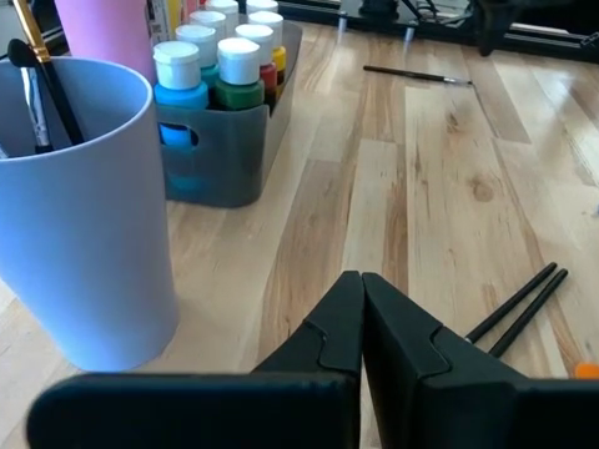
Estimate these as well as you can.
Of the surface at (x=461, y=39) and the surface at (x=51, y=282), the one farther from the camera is the surface at (x=461, y=39).
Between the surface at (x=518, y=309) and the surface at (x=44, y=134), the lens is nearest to the surface at (x=44, y=134).
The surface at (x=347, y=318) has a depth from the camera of 76 mm.
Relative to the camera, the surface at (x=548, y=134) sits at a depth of 426 mm.
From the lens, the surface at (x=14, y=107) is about 165 mm away.
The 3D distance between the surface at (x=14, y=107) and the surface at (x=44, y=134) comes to 13 mm.
